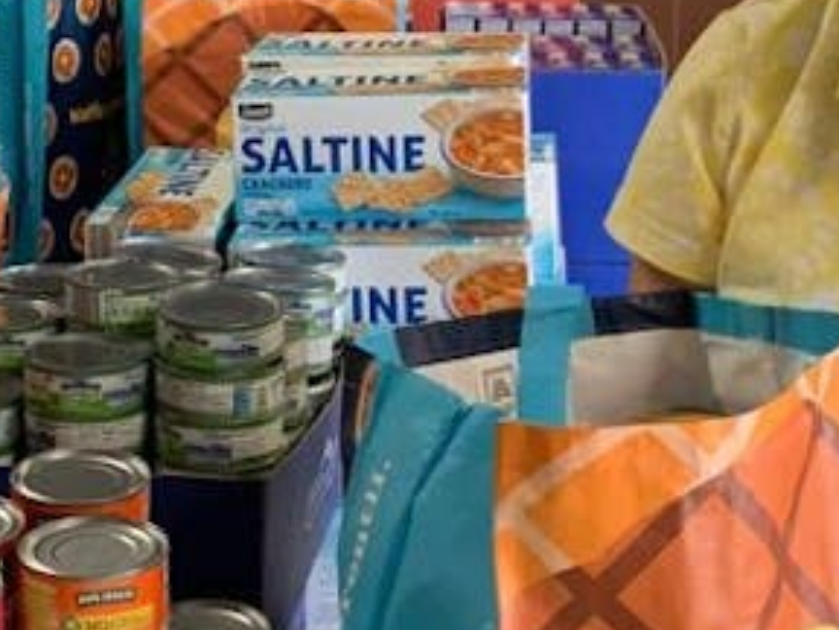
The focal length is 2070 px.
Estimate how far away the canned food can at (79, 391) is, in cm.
136.0
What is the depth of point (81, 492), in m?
1.205
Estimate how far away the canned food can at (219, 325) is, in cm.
137.2
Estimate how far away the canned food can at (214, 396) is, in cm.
136.1
